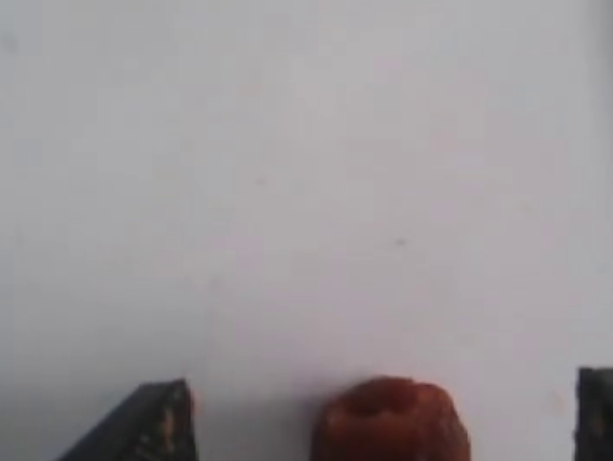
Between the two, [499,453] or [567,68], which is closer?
[567,68]

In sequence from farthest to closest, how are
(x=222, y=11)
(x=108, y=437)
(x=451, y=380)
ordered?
(x=451, y=380), (x=222, y=11), (x=108, y=437)

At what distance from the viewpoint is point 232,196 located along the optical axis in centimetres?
14.4

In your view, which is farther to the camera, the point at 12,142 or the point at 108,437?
the point at 12,142

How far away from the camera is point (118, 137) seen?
0.457 feet

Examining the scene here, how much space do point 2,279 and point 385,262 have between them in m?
0.063

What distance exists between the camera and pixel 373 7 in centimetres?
13.7

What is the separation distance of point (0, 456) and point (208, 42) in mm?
79

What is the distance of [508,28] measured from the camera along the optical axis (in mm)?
140

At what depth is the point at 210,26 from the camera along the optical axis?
0.136 m

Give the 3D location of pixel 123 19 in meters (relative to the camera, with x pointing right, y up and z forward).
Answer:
(-0.028, 0.033, 0.134)

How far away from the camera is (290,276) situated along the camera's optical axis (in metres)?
0.149

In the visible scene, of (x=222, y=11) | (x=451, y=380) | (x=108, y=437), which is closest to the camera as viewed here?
(x=108, y=437)

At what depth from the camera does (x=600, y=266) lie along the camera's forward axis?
153 millimetres

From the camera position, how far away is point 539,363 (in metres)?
0.159

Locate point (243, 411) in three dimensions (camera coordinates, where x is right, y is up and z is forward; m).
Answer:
(-0.011, -0.032, 0.155)

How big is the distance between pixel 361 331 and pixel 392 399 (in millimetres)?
14

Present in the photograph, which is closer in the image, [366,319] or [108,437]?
[108,437]

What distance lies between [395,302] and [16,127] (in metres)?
0.069

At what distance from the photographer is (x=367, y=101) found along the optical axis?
142 millimetres

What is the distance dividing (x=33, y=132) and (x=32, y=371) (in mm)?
41

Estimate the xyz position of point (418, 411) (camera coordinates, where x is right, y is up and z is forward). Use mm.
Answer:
(18, -30, 140)
